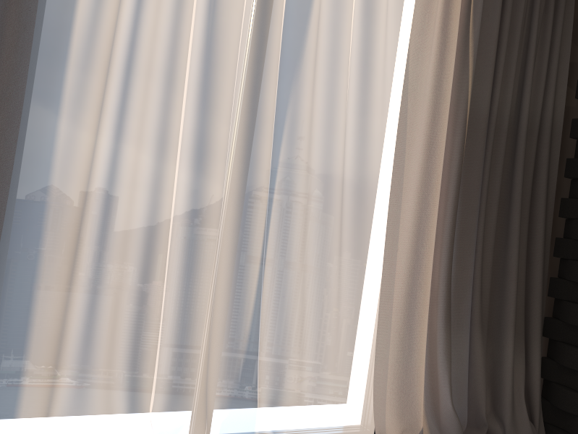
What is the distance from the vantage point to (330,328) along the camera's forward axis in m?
2.67

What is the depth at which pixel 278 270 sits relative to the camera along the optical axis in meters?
2.58

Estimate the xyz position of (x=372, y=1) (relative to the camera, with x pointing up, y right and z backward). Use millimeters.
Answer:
(909, 354, -2642)

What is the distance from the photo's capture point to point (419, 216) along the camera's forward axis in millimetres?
2794

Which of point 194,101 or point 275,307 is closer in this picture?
point 194,101

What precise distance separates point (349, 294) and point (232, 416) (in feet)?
2.25

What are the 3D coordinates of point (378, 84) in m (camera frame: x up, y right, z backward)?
(0.56, 0.38, -2.67)

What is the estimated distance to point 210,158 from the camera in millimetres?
2347

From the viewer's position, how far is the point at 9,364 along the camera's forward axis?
7.06 feet

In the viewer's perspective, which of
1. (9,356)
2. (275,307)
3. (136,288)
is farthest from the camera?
(275,307)

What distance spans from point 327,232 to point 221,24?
908 mm

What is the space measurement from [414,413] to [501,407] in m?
0.44

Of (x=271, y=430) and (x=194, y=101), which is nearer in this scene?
(x=194, y=101)

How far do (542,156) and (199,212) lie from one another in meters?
1.77

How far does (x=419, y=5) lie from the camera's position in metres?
2.73

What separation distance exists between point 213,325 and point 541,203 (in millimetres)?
1704

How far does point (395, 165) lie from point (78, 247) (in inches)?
51.8

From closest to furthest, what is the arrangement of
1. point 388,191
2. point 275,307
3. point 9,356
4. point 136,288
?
point 9,356 → point 136,288 → point 275,307 → point 388,191

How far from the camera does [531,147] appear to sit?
10.0ft

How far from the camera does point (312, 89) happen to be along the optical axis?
2547 mm

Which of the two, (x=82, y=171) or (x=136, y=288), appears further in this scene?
(x=136, y=288)

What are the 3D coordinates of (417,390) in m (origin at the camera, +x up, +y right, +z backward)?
(-0.76, 0.56, -2.76)

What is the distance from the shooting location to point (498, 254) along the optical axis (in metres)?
3.03
